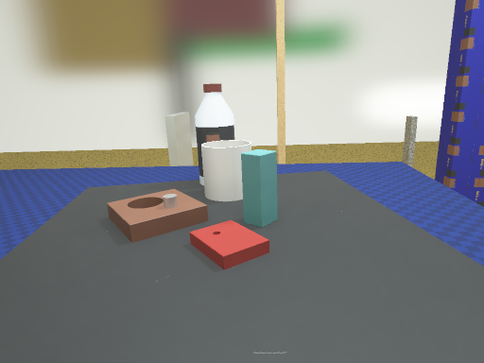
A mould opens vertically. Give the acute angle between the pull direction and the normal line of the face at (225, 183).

90°

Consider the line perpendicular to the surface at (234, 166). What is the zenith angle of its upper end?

90°

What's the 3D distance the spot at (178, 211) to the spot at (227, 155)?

11.4 centimeters

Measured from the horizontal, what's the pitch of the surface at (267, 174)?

90°

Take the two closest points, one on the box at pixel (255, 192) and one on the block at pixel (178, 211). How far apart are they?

4.4 centimeters

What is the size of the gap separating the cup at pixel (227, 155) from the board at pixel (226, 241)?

10.4 centimeters

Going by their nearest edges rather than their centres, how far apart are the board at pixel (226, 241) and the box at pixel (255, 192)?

2.5 centimeters

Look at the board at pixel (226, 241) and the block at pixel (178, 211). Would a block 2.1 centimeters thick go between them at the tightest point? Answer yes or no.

yes

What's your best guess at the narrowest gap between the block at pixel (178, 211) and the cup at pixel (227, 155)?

4.3 centimeters

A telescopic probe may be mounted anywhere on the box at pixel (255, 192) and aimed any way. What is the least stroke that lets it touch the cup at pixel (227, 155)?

6.8 centimeters

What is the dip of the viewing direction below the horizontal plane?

15°

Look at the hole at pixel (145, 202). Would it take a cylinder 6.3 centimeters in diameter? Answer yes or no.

no

